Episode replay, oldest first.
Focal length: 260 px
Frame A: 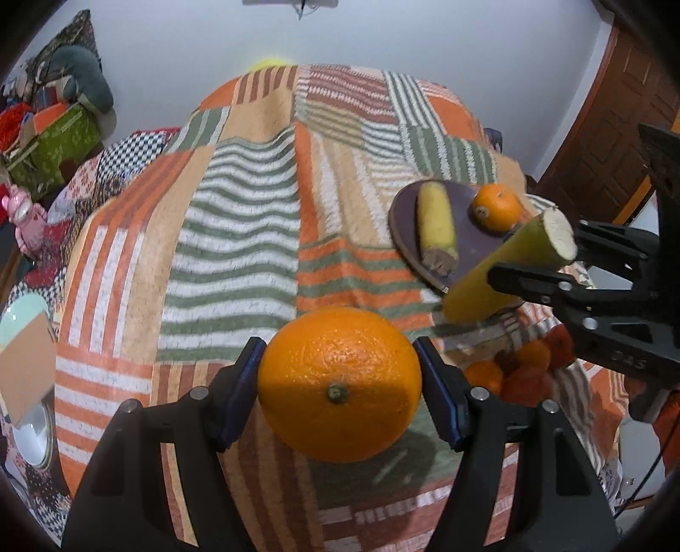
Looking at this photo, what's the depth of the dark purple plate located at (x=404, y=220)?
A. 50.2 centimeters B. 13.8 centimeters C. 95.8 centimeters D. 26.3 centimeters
D
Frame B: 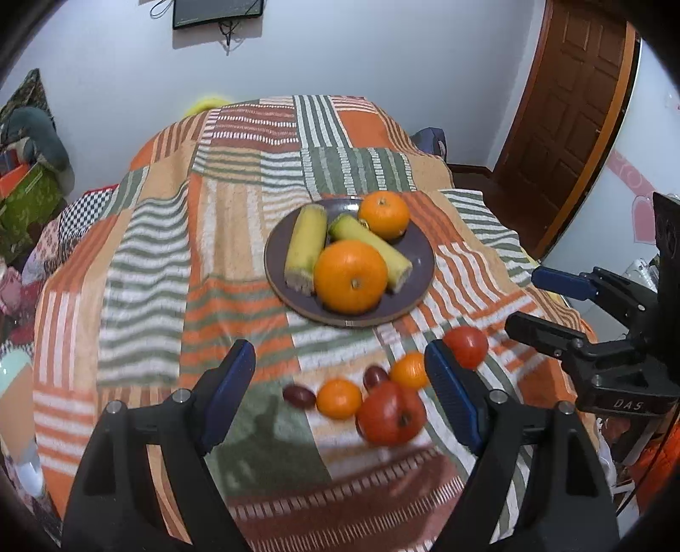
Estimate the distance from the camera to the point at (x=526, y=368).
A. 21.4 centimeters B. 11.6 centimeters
A
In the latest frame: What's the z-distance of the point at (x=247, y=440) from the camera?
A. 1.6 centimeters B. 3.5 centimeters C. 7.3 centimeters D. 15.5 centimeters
D
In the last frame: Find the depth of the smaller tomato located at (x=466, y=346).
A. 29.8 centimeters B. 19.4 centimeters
B
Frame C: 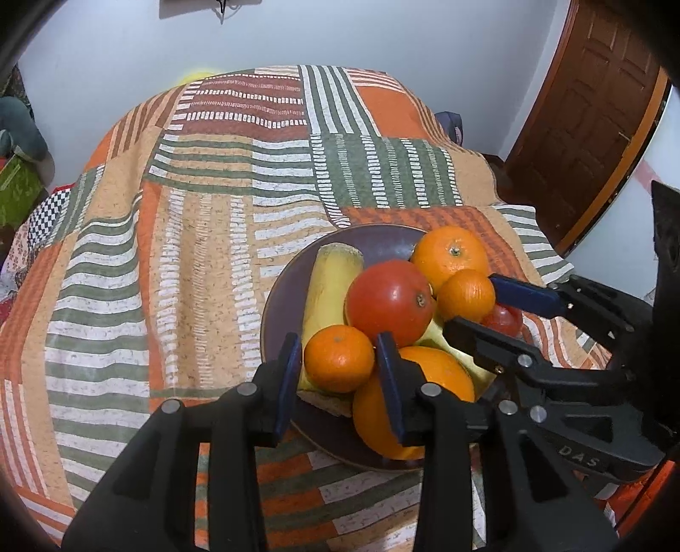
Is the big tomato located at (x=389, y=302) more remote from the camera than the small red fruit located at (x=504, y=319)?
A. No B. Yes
A
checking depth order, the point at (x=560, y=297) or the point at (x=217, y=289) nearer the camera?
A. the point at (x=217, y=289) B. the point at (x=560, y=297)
B
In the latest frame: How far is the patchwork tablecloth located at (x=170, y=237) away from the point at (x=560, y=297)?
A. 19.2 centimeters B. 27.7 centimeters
B
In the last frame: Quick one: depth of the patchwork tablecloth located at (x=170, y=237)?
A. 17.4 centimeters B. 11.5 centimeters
A
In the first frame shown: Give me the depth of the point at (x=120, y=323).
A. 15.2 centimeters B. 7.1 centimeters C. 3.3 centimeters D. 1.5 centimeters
A
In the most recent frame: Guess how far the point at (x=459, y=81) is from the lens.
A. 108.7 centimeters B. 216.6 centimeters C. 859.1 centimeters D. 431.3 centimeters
A
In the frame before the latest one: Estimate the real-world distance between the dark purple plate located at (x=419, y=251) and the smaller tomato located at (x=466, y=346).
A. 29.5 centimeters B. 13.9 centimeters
B
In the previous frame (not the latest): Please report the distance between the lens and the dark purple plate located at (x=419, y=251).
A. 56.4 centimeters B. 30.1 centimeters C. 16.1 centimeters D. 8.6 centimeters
B
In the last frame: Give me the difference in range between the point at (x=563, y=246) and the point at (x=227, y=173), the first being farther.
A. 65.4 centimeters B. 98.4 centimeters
A
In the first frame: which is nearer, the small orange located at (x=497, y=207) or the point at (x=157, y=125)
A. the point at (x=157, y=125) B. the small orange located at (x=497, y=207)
B
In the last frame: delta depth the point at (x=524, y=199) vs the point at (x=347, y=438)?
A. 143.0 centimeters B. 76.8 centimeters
A
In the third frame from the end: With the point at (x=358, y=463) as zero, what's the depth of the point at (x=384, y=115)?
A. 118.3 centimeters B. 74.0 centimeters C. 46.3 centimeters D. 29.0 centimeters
D
